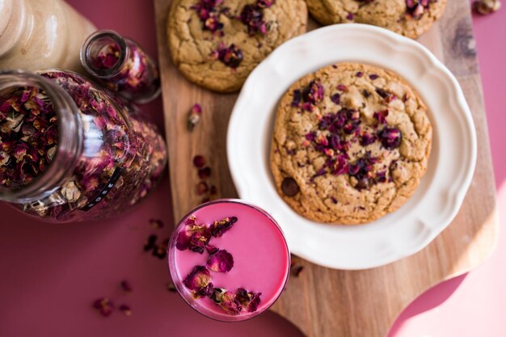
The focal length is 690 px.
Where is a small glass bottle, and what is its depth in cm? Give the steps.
Pixel: (121, 66)
Edge pixels: (86, 40), (158, 94)
Apparent size = √((158 − 86)² + (94 − 40)²) = 90 px
Actual size ≈ 6.3 cm
Depth = focal length × actual size / apparent size = 690 × 6.3 / 90 = 48.3 cm
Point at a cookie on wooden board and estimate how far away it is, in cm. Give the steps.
Pixel: (349, 144)
Edge pixels: (289, 205), (407, 84)
Apparent size = √((407 − 289)² + (205 − 84)²) = 169 px
Actual size ≈ 11.6 cm
Depth = focal length × actual size / apparent size = 690 × 11.6 / 169 = 47.4 cm
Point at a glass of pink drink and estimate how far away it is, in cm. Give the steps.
Pixel: (228, 260)
Edge pixels: (186, 215), (270, 305)
Apparent size = √((270 − 186)² + (305 − 215)²) = 123 px
Actual size ≈ 7.6 cm
Depth = focal length × actual size / apparent size = 690 × 7.6 / 123 = 42.6 cm
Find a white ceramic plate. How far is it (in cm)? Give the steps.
Pixel: (433, 183)
Edge pixels: (256, 69), (450, 220)
Apparent size = √((450 − 256)² + (220 − 69)²) = 246 px
Actual size ≈ 17.1 cm
Depth = focal length × actual size / apparent size = 690 × 17.1 / 246 = 48.0 cm
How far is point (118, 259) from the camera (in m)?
0.56
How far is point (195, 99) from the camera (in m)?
0.51
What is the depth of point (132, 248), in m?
0.56
